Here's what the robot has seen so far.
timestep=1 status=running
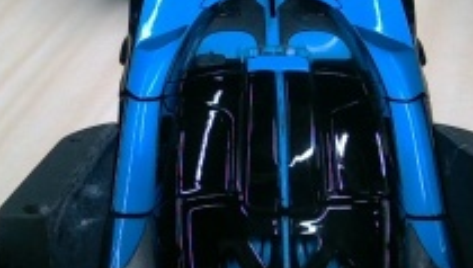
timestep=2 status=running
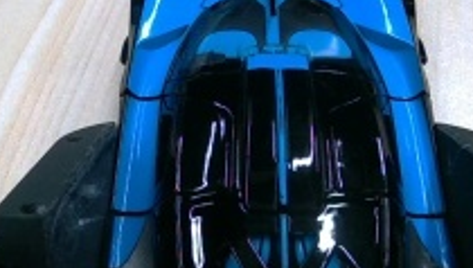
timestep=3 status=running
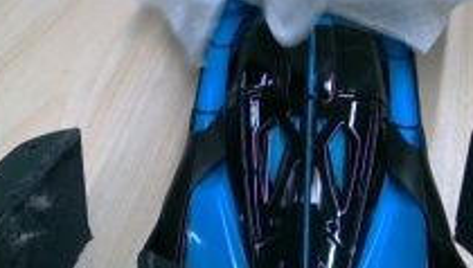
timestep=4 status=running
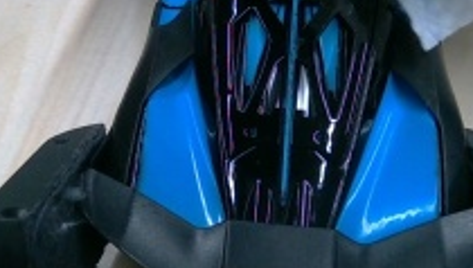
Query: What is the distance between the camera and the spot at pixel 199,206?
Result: roughly 7.3 cm
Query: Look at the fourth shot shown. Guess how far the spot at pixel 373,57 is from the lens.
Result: roughly 8.4 cm
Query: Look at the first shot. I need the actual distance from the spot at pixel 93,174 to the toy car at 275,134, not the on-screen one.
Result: roughly 2.9 cm
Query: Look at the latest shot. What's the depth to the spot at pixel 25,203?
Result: roughly 6.5 cm
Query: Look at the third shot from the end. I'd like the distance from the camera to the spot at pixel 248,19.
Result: roughly 9.5 cm
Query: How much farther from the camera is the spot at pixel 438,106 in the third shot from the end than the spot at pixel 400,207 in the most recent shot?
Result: 5.2 cm
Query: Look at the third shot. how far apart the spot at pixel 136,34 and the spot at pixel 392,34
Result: roughly 9.7 cm
